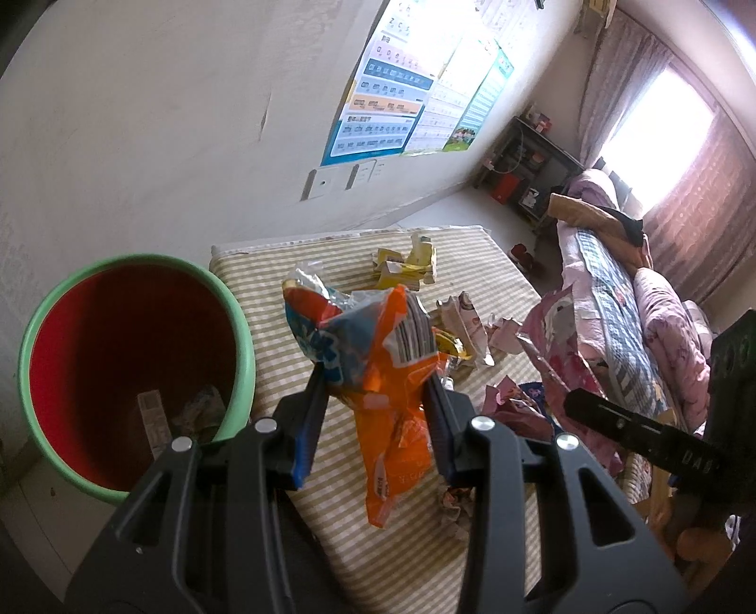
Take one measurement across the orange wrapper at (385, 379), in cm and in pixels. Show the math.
Physical size ≈ 3.9 cm
Edge pixels: (339, 398), (439, 358)
Apparent size = √((439 - 339)² + (398 - 358)²) = 108 px
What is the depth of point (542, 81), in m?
1.727
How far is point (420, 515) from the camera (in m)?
0.206
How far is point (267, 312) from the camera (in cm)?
28.3
